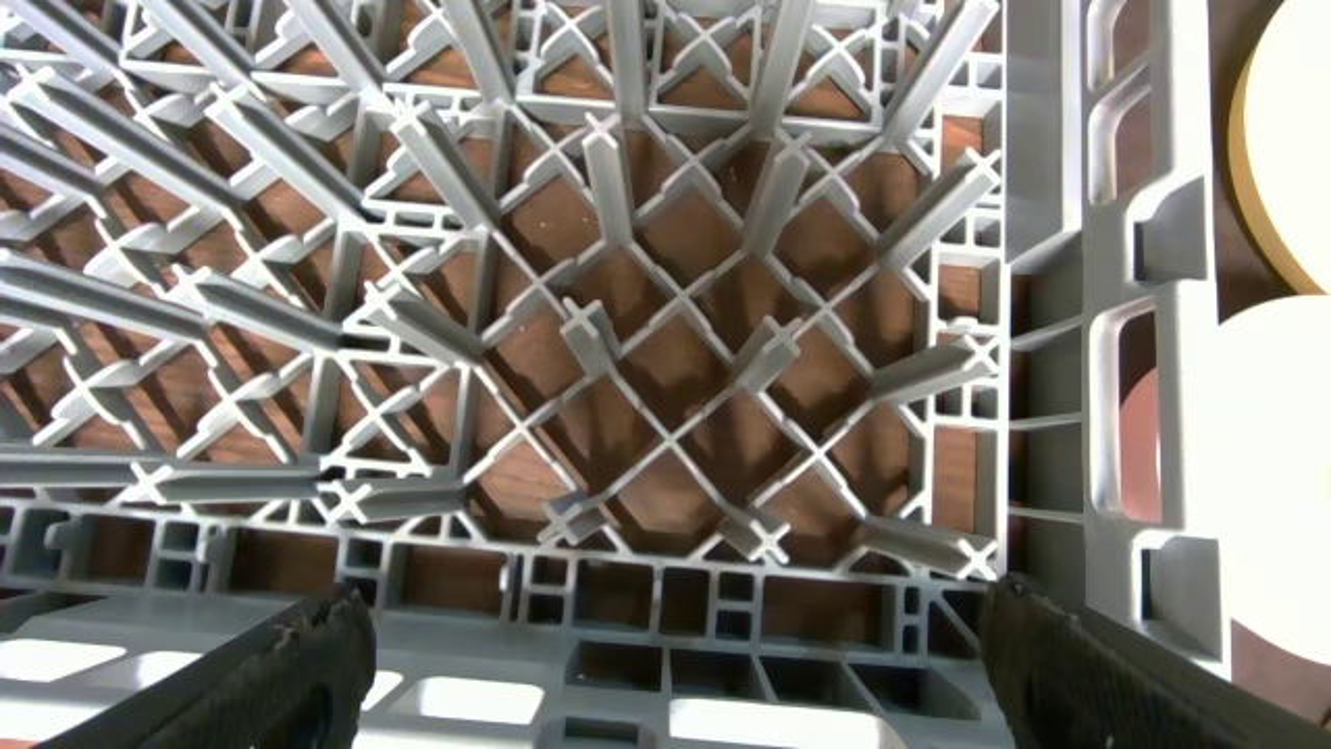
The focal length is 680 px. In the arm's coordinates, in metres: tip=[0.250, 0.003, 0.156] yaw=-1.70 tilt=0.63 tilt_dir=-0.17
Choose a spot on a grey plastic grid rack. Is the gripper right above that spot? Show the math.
Grey plastic grid rack: at (127, 71)
Where the gripper would land: (654, 538)
Gap right in the image ≈ -0.218 m
Gap up in the image ≈ 0.185 m
Image right, in the arm's axes = (cos(yaw), sin(yaw)) = (cos(-1.70), sin(-1.70)) = (-0.129, -0.992)
Image up, in the arm's axes = (-sin(yaw), cos(yaw)) = (0.992, -0.129)
Move = gap right × image right + gap up × image up = -0.218 × (-0.129, -0.992) + 0.185 × (0.992, -0.129) = (0.212, 0.192) m
Target = tip + move = (0.250, 0.003) + (0.212, 0.192) = (0.462, 0.195) m
Length of the move = √(0.212² + 0.192²) = 0.286 m
Lined up (within 0.02 m)? 0.286 ≥ 0.02, so no
